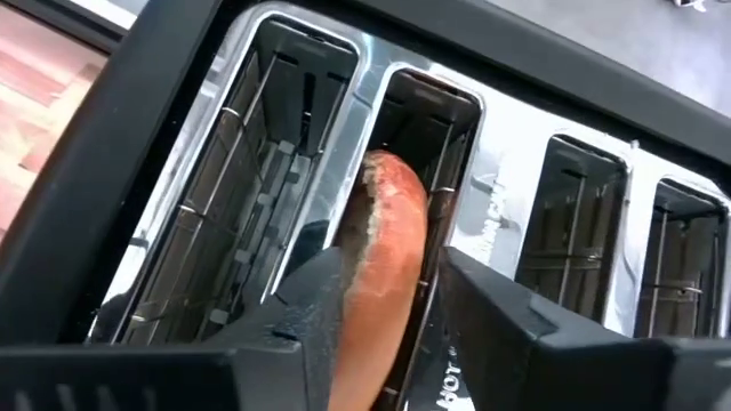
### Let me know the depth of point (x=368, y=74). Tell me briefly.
11.6 cm.

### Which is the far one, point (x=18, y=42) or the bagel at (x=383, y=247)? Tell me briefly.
That's point (x=18, y=42).

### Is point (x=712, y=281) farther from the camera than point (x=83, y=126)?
Yes

